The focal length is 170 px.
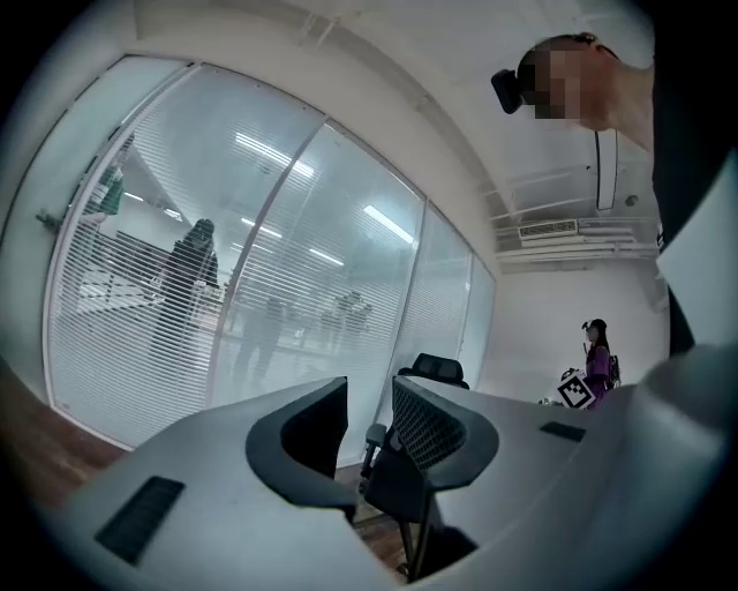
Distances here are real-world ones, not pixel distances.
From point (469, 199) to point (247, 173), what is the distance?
94.61 inches

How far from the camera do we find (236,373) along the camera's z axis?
2.114ft

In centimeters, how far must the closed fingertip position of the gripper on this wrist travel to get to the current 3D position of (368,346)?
100.3

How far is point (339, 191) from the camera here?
3.066ft

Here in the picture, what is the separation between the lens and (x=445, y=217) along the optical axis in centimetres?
156.7

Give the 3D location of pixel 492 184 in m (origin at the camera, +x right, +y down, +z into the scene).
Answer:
(1.735, -1.541, 1.878)

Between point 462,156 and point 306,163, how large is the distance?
2.14 metres

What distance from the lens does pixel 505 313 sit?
7.873 ft

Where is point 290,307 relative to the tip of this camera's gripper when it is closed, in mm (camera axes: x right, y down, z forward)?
(-392, 12, 696)

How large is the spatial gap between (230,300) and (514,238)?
144.43 inches

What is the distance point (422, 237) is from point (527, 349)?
2472mm

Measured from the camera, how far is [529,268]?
2.32 meters

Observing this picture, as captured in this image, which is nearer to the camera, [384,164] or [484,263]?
[384,164]

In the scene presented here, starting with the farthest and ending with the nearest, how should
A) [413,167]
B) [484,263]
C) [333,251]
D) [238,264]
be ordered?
[484,263], [413,167], [333,251], [238,264]

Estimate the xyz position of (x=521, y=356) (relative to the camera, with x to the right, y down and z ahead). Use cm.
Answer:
(233.6, 94.3, 206.1)

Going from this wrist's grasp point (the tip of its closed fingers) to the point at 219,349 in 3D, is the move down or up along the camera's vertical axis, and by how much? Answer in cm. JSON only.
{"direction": "down", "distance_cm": 18.7}

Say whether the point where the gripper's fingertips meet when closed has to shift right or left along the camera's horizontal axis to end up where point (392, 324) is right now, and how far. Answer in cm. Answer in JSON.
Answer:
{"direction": "right", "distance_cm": 15.9}

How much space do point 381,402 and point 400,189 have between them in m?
1.61

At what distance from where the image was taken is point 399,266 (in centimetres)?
121.4

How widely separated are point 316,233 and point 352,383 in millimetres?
904

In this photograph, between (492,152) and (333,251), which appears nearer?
(333,251)

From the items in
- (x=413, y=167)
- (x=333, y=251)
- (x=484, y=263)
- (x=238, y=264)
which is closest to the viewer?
(x=238, y=264)

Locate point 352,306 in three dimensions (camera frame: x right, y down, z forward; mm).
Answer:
(-95, 71, 1006)

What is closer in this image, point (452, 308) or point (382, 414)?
point (382, 414)

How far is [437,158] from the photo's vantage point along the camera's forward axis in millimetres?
1513

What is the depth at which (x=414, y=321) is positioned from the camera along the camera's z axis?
1299 mm

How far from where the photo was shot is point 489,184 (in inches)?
76.16
